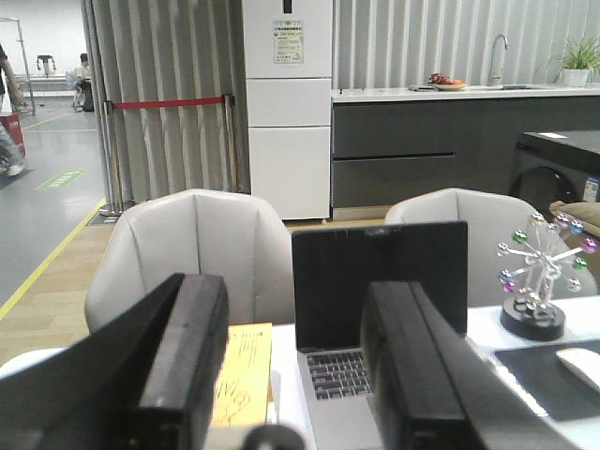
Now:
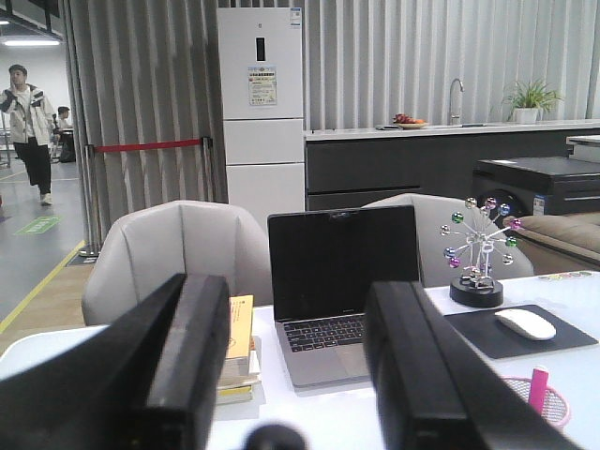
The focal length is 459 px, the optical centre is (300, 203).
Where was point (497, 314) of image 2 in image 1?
[559, 355]
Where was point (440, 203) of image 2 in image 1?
[490, 203]
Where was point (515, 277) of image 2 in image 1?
[576, 297]
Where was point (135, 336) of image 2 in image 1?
on the gripper
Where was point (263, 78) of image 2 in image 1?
[290, 32]
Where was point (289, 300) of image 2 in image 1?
[314, 326]
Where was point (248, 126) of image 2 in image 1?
[273, 85]
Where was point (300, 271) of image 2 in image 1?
[328, 295]
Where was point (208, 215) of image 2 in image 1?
[225, 208]
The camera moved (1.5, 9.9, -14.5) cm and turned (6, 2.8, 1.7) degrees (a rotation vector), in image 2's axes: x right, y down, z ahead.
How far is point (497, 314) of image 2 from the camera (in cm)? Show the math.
Match in image 1: (559, 355)
Lens distortion: small
With the camera's turn undone = (559, 355) rotated by (-6, -2.8, -1.7) degrees = (545, 398)
Disparity in y = 398 - 314 = 84 px
Pixels from centre = 398 - 203 = 195 px
Depth = (focal length * move down - pixels from centre * move ahead) / disparity = (459 * 9.9 - 195 * (-14.5)) / 84 = (4544.1 - (-2827.5)) / 84 = 7371.6 / 84 = 87.8 cm
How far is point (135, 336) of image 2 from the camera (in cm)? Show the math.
Match in image 1: it moves with the camera, so can't triangulate
Estimated depth ≈ 8.4 cm
